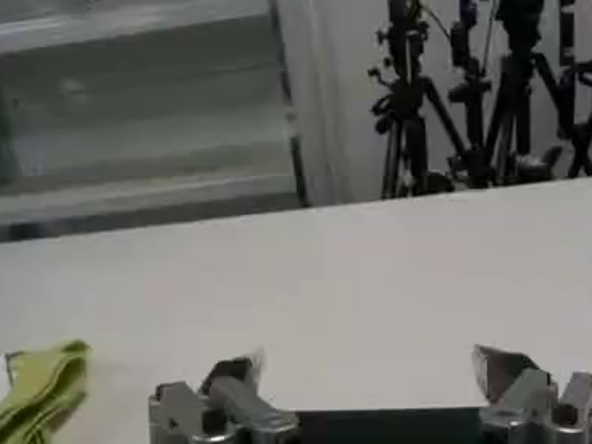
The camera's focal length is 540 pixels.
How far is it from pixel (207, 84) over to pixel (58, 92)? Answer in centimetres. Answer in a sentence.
As the crow flies, pixel (207, 84) to pixel (58, 92) is 41.7 cm.
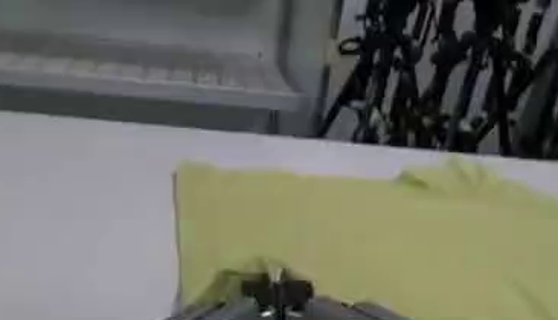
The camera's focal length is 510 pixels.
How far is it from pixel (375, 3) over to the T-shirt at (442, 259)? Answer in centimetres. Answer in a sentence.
As the crow flies, pixel (375, 3) to the T-shirt at (442, 259) is 103.9 cm.
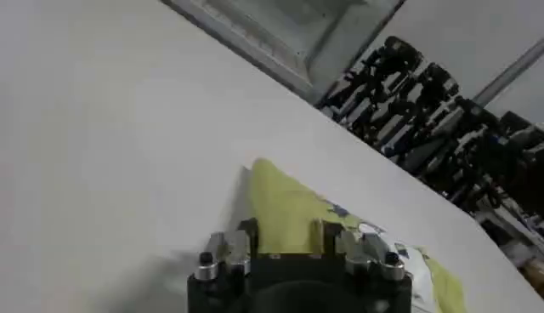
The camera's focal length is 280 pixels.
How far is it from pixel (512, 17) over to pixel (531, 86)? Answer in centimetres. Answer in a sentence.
As the crow flies, pixel (512, 17) to pixel (531, 86) is 46.3 cm.
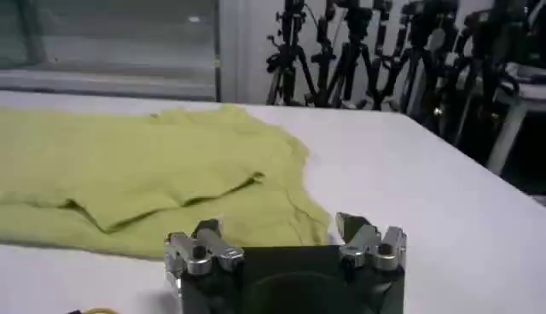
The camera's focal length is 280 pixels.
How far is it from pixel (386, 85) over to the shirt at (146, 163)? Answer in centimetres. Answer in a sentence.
As the crow flies, pixel (386, 85) to the shirt at (146, 163) is 124.6 cm.
